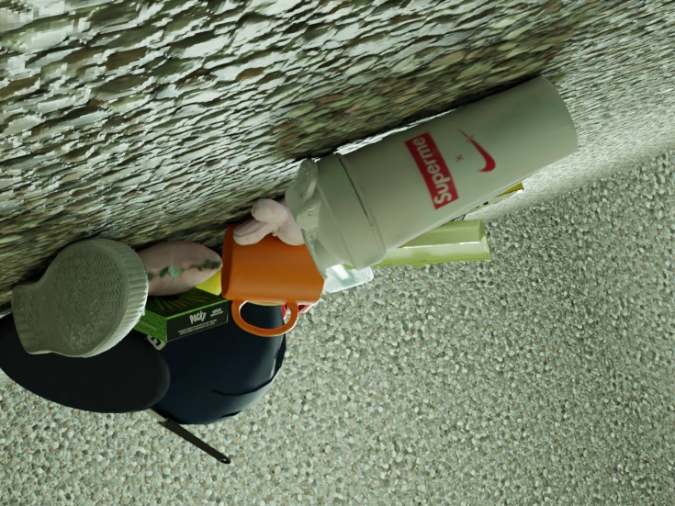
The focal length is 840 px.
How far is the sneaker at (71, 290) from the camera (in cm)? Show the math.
Opposite edges: (11, 295), (147, 295)
Physical span parallel to the image plane: about 11.7 cm
Apparent span = 147 - 11 = 136 px
Distance = focal length * physical span / apparent span = 840 * 11.7 / 136 = 72.3 cm
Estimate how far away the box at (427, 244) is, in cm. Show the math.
Opposite edges: (376, 264), (490, 252)
Physical span parallel to the image plane: about 13.6 cm
Apparent span = sqrt((490 - 376)^2 + (264 - 252)^2) = 115 px
Distance = focal length * physical span / apparent span = 840 * 13.6 / 115 = 99.3 cm
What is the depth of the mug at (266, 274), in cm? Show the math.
Opposite edges: (272, 235), (272, 336)
Physical span parallel to the image plane: about 10.4 cm
Apparent span = 336 - 235 = 101 px
Distance = focal length * physical span / apparent span = 840 * 10.4 / 101 = 86.5 cm
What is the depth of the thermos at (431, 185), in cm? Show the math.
Opposite edges: (300, 228), (575, 128)
Physical span parallel to the image plane: about 23.0 cm
Apparent span = sqrt((575 - 300)^2 + (228 - 128)^2) = 293 px
Distance = focal length * physical span / apparent span = 840 * 23.0 / 293 = 65.9 cm
